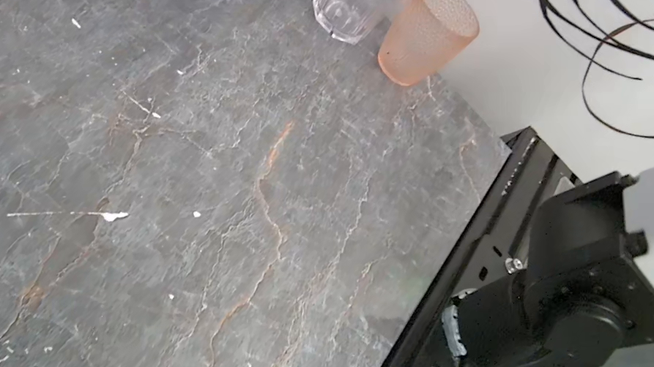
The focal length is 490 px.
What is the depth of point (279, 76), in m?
0.439
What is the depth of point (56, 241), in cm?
28.4
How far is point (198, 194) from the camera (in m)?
0.342
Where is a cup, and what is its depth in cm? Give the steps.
Location: (431, 31)
Edge pixels: (399, 11), (448, 61)
Size in the image = sqrt((448 - 399)^2 + (61 - 11)^2) = 70 px
True size: about 6.5 cm
Depth = focal length * true size / size in the image = 490 * 6.5 / 70 = 45.5 cm
